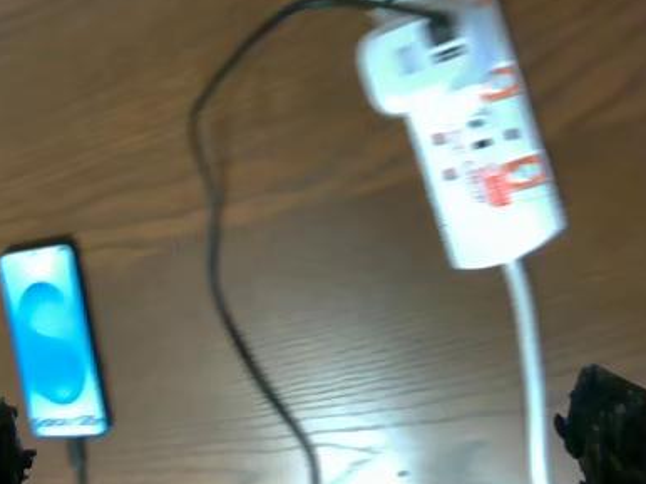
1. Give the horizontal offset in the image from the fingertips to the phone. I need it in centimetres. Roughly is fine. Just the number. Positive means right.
-18
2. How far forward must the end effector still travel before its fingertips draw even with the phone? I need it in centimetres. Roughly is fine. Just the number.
30
